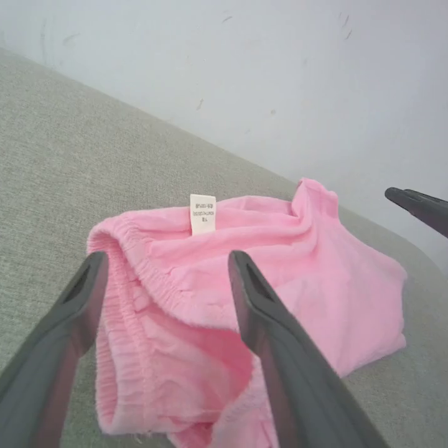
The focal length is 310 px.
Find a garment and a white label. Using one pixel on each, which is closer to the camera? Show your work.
Garment: at (179, 380), depth ≈ 14.6 cm
White label: at (201, 203), depth ≈ 20.0 cm
Comparison: 14.6 < 20.0
Answer: garment
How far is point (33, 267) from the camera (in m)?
0.164
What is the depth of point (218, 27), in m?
0.457
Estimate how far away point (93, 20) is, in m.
0.449
